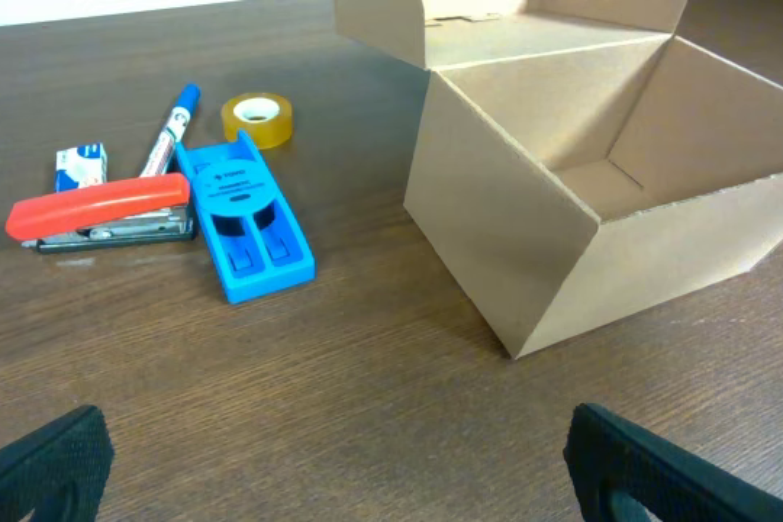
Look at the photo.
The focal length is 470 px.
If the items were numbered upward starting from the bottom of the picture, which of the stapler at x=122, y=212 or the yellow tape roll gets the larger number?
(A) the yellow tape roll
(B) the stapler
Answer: A
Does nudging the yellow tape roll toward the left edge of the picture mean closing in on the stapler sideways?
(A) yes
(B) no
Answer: A
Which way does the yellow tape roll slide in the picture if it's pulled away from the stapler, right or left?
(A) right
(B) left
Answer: A
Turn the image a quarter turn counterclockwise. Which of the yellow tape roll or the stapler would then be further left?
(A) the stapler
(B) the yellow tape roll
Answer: B
